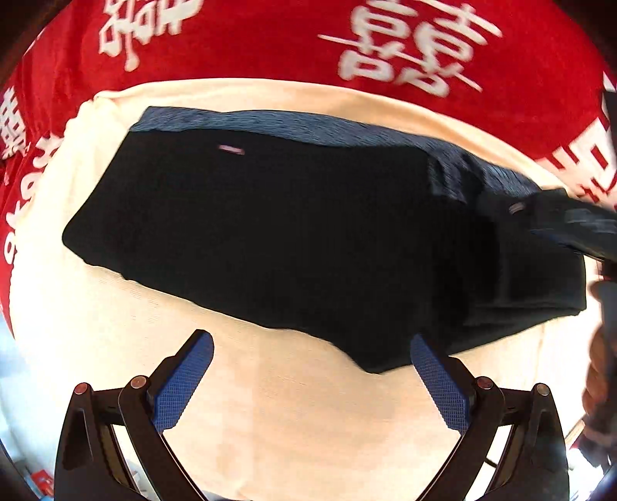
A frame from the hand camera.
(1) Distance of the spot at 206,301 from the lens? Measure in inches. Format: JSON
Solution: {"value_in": 7.5}
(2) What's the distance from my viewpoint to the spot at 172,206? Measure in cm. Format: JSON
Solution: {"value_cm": 20.2}
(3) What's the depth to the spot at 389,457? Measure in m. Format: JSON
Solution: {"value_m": 0.168}
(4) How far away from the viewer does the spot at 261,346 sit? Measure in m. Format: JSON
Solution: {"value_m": 0.189}
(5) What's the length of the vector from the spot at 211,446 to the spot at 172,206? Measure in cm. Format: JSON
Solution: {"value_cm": 24.5}
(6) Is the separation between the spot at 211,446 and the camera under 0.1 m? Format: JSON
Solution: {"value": false}
